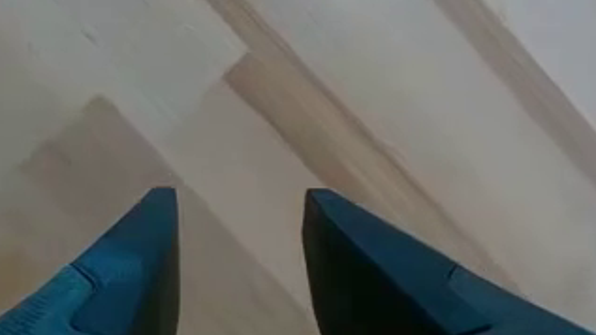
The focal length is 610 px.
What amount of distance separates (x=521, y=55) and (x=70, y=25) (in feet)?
0.54

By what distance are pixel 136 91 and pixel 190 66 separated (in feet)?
0.06

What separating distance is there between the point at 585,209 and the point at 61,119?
0.616 feet

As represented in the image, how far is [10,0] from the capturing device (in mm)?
153

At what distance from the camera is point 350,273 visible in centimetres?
8.8

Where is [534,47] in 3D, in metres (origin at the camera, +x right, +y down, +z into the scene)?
(0.087, -0.045, 0.243)

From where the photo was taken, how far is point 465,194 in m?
0.22

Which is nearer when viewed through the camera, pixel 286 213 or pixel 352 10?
pixel 286 213

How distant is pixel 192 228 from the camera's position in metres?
0.17

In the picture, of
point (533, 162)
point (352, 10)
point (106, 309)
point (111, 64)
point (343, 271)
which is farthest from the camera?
point (533, 162)

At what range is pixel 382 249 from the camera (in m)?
0.09

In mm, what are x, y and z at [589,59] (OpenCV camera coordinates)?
(112, -43, 256)

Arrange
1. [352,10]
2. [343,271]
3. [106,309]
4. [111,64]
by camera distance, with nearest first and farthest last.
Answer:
[106,309] → [343,271] → [111,64] → [352,10]

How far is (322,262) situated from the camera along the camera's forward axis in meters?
0.10

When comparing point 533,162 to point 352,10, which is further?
point 533,162

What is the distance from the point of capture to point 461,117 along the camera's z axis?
0.22m

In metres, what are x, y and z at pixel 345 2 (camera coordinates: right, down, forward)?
(0.015, -0.055, 0.205)

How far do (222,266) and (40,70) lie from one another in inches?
2.88

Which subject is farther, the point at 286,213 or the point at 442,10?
the point at 442,10

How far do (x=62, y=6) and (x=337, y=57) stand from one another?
8.8cm

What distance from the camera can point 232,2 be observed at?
18.5cm

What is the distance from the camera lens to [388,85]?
208 millimetres
